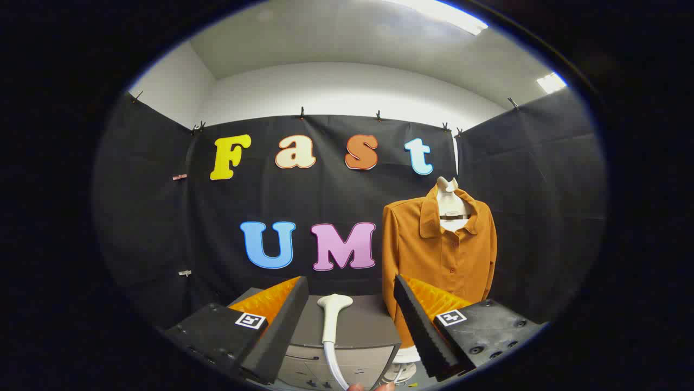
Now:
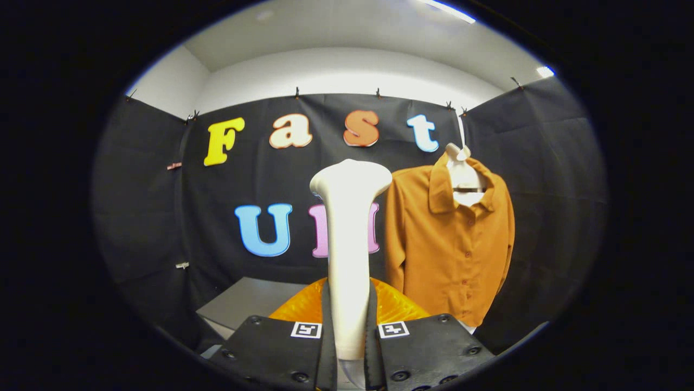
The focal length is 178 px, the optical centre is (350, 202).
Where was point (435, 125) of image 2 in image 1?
[431, 148]
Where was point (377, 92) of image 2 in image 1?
[378, 115]
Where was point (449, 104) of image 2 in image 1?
[445, 125]
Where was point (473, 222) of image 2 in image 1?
[457, 245]
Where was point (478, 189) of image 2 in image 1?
[463, 216]
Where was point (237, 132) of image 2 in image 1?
[244, 149]
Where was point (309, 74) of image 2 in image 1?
[313, 92]
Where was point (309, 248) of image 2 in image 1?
[311, 262]
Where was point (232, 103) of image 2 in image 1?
[239, 118]
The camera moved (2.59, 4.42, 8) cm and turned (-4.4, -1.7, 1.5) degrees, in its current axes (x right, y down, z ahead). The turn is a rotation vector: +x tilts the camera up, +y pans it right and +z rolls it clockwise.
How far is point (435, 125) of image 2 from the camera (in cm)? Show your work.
In image 1: (431, 148)
Lens distortion: too large to triangulate
Depth by eye ~ 98.9 cm
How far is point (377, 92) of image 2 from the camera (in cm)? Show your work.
In image 1: (378, 115)
Lens distortion: too large to triangulate
Depth by eye ~ 92.1 cm
